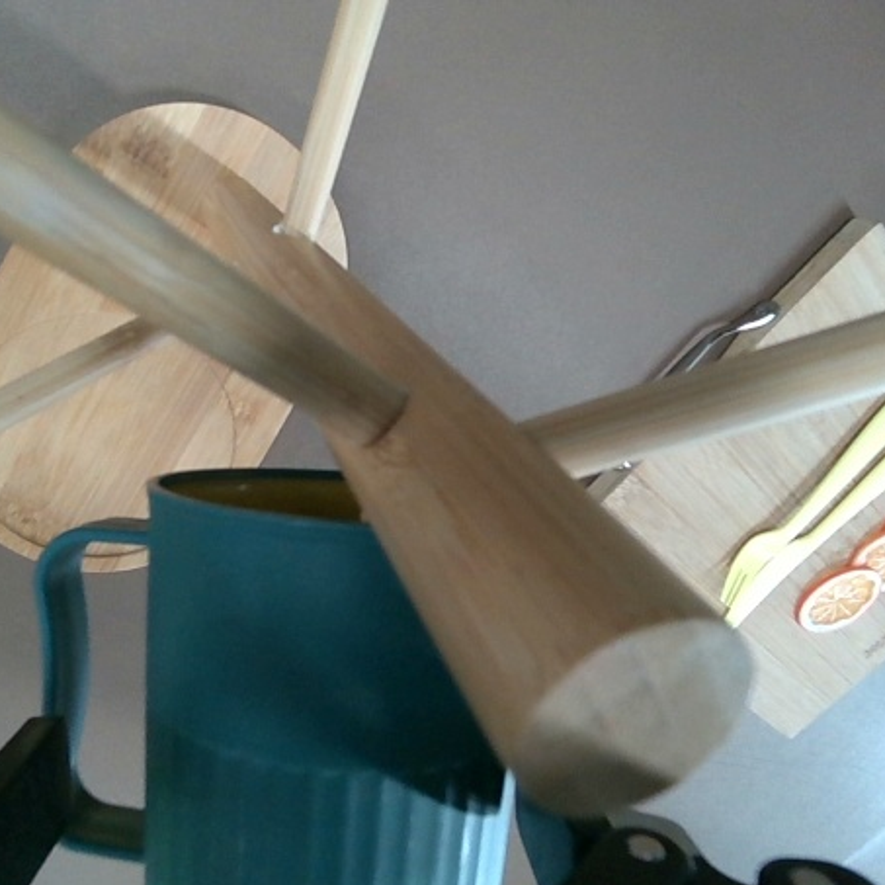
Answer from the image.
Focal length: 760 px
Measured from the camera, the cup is 11.7 cm away.
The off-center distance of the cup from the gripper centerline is 0.8 cm to the right.
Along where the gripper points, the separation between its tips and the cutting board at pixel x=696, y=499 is 27.7 cm.
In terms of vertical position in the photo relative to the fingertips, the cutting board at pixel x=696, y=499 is further up.
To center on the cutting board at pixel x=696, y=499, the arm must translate right.
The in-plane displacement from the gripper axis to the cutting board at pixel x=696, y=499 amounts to 21.7 cm to the right and 2.5 cm up.
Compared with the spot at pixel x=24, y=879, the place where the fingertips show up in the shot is higher.
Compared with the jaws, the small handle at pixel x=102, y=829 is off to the left.
